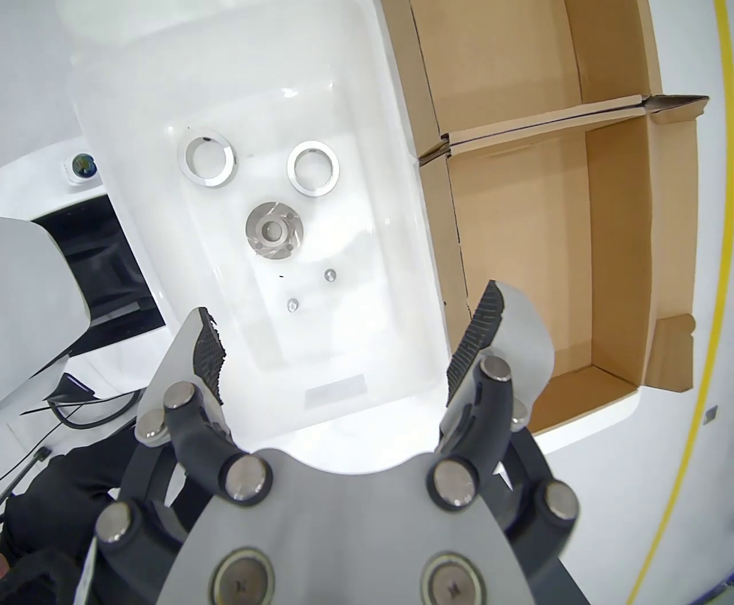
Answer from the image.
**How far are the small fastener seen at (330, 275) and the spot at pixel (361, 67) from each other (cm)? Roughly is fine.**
20

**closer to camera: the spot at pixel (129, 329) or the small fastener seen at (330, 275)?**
small fastener seen at (330, 275)

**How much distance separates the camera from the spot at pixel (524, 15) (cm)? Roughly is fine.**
25

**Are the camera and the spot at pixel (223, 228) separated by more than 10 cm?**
yes

